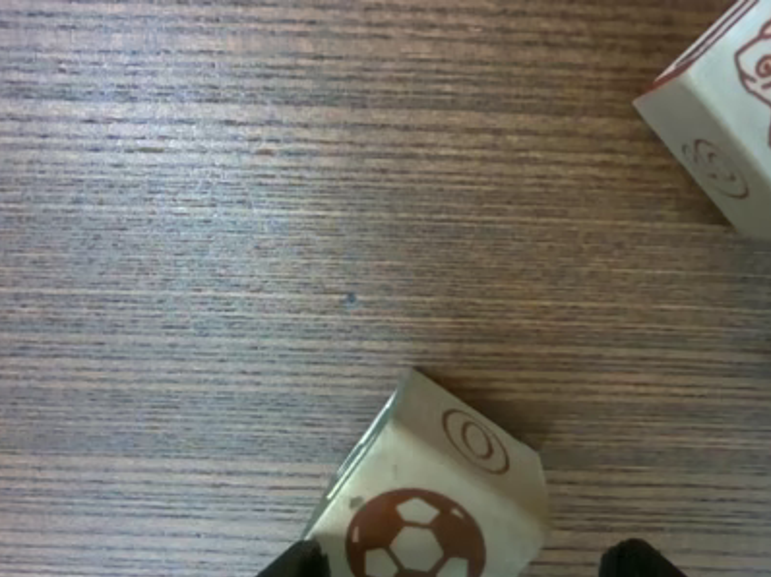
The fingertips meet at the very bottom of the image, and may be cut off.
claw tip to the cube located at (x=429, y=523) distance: 10 millimeters.
